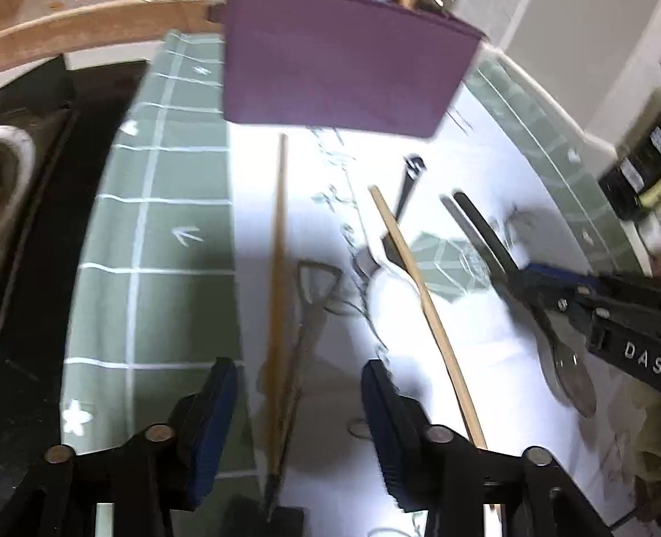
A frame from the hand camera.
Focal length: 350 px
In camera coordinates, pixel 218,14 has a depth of 0.297 metres.
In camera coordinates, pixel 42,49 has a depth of 0.242 metres.
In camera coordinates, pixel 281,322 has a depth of 0.159 metres.
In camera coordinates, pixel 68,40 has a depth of 0.251 metres.
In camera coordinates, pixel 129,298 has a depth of 0.141 metres.
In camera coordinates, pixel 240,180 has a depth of 0.202 metres.
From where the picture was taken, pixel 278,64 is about 0.197 metres away.
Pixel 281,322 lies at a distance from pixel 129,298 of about 0.072 metres.
